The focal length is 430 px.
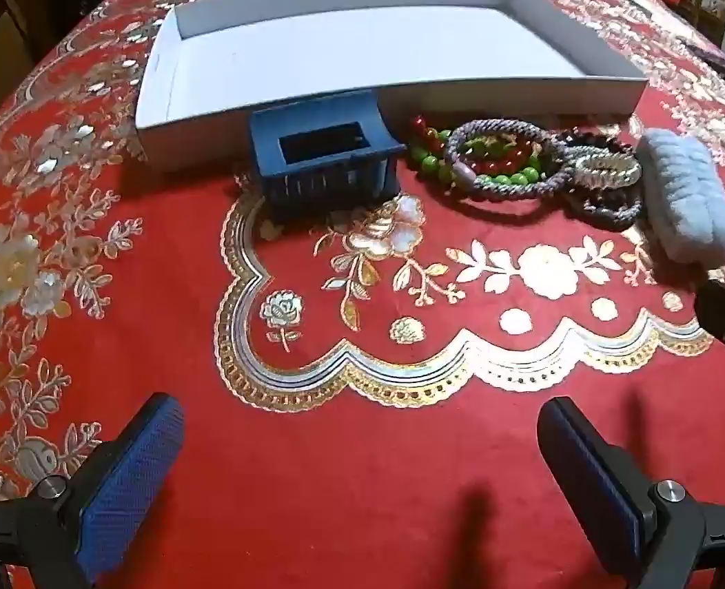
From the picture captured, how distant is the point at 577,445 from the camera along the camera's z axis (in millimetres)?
87

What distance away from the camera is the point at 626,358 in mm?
153

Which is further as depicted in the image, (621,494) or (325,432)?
(325,432)

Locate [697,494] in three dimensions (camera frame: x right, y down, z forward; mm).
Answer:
(137, 83, 119)

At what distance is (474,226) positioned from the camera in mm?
189

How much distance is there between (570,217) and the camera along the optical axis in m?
0.195

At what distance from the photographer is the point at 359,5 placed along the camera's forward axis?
335mm

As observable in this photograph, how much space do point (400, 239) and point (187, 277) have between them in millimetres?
94

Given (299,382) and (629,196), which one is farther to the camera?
(629,196)

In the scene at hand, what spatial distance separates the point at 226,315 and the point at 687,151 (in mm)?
253

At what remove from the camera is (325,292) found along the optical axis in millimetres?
169

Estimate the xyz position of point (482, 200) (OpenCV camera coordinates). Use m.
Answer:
(0.059, -0.046, 0.199)

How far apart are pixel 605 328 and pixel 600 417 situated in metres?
0.041

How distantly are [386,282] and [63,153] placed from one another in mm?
238

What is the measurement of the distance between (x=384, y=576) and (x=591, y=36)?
388 mm

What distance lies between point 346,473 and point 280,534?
0.101 ft

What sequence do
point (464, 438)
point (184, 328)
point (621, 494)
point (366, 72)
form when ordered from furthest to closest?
1. point (366, 72)
2. point (184, 328)
3. point (464, 438)
4. point (621, 494)

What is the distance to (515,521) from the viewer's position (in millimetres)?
122

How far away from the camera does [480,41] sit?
0.987ft

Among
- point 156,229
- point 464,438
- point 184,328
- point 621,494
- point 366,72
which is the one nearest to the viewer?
point 621,494

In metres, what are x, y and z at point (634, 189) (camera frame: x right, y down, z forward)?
(0.150, -0.057, 0.195)

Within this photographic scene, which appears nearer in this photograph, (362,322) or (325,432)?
(325,432)

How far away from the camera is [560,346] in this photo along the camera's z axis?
15.7cm
